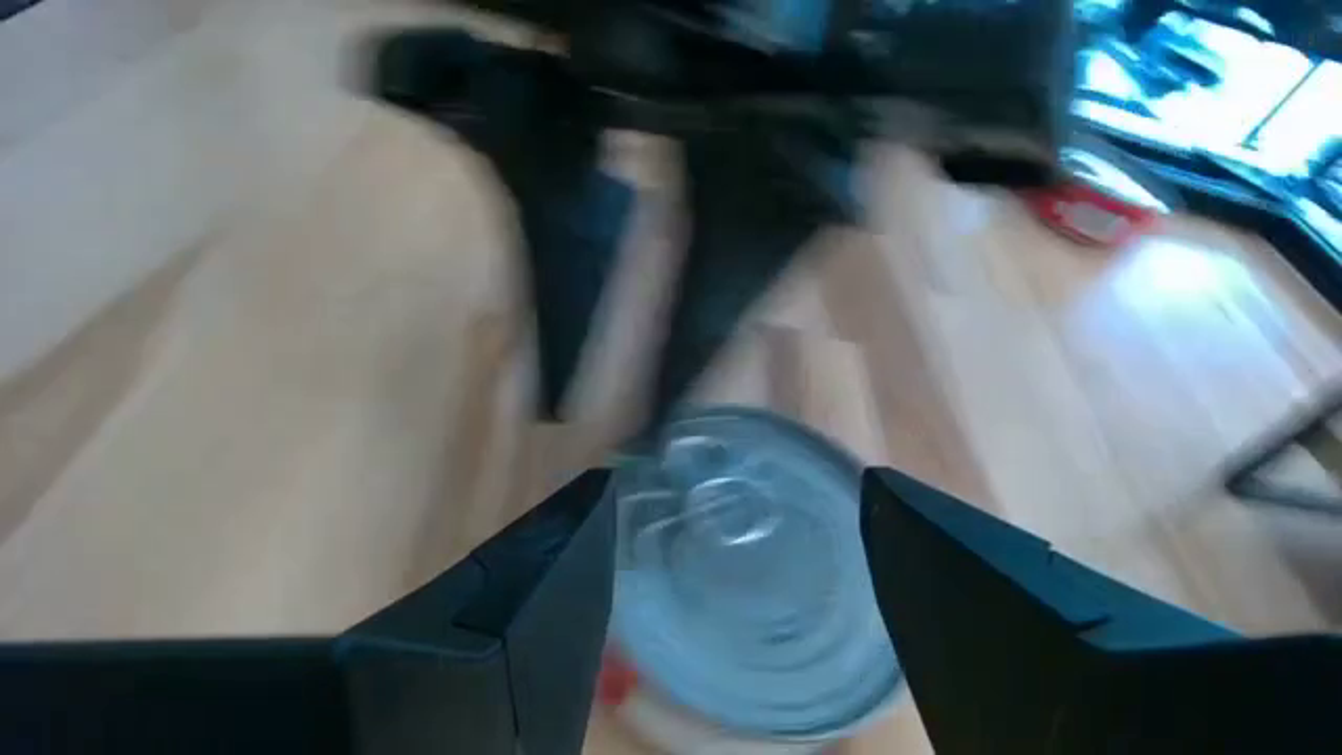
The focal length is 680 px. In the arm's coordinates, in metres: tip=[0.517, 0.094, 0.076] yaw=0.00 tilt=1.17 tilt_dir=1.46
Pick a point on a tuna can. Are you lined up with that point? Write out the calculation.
Tuna can: at (751, 667)
Going straight down, the gripper lands at: (654, 668)
Error right in the picture ≈ 0.022 m
Error up in the picture ≈ 0.001 m
Picture right, in the arm's axes = (cos(yaw), sin(yaw)) = (cos(0.00), sin(0.00)) = (1.000, 0.000)
Picture up, in the arm's axes = (-sin(yaw), cos(yaw)) = (0.000, 1.000)
Move = error right * picture right + error up * picture up = 0.022 * (1.000, 0.000) + 0.001 * (0.000, 1.000) = (0.022, 0.001) m
Goal = tip + move = (0.517, 0.094) + (0.022, 0.001) = (0.539, 0.095) m
Length of the move = sqrt(0.022^2 + 0.001^2) = 0.022 m
Lined up (within 0.02 m)? 0.022 >= 0.02, so no
